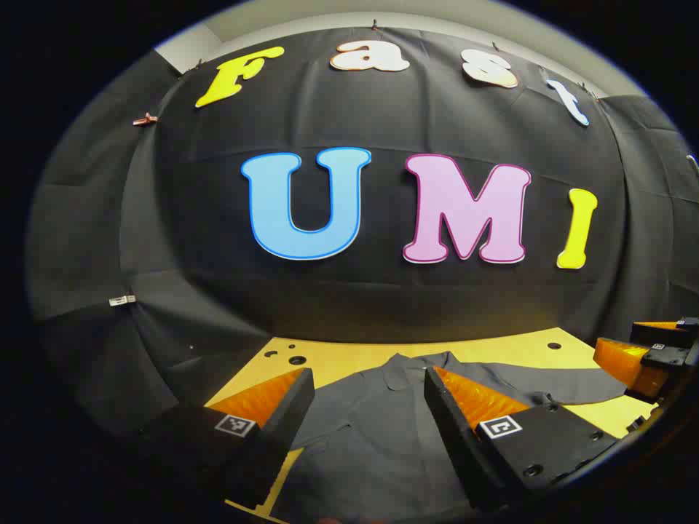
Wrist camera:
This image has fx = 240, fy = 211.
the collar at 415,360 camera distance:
563 mm
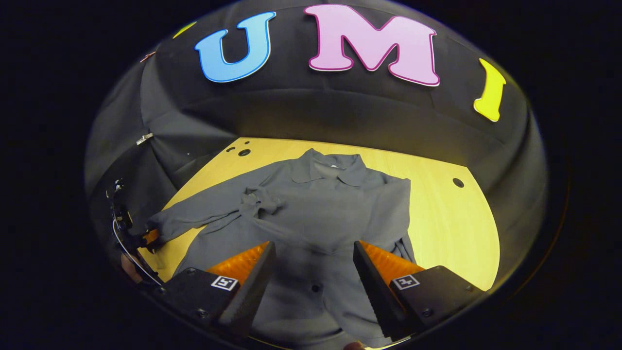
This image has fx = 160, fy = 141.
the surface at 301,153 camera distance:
574 mm
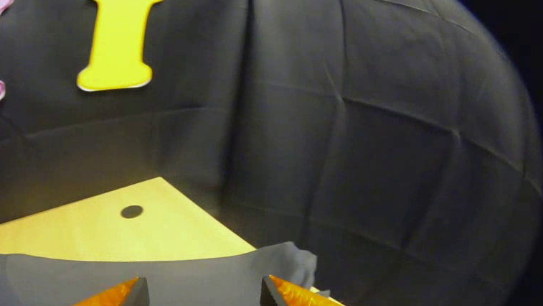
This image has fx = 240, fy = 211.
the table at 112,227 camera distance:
361 mm
